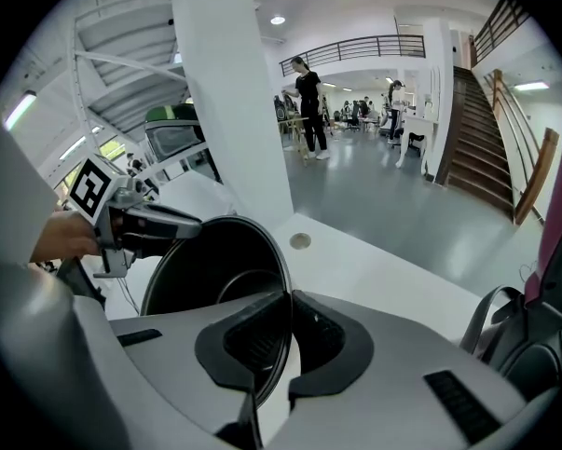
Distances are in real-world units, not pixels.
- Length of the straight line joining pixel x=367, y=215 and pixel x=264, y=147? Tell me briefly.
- Around 116.8 cm, point to point.
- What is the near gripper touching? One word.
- Bin
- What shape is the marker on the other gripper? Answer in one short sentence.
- The marker is square.
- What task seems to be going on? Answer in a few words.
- Handling a black bin with two grippers
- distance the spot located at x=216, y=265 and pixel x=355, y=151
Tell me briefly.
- About 313.8 cm.
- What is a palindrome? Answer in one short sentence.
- A palindrome is a word or phrase that reads the same forwards and backwards.
